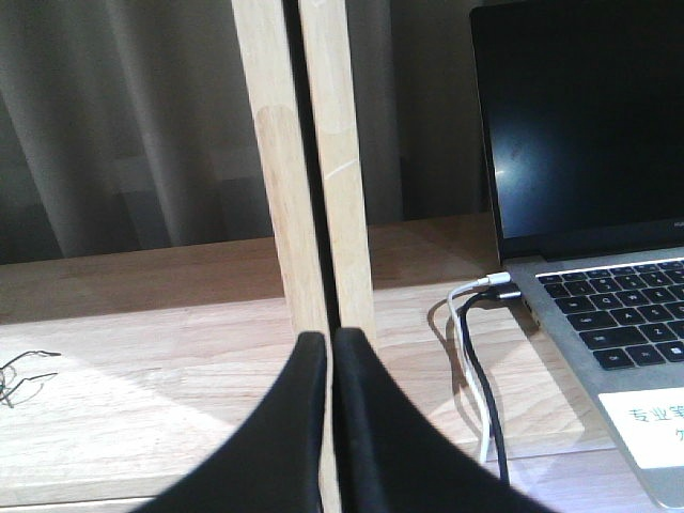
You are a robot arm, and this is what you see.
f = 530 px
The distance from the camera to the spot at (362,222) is 0.197 m.
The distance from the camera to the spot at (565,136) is 0.443 m.
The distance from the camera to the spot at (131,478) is 0.305 m.
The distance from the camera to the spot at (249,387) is 0.360 m.
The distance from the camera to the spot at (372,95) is 0.576 m.
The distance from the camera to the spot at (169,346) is 0.413 m.
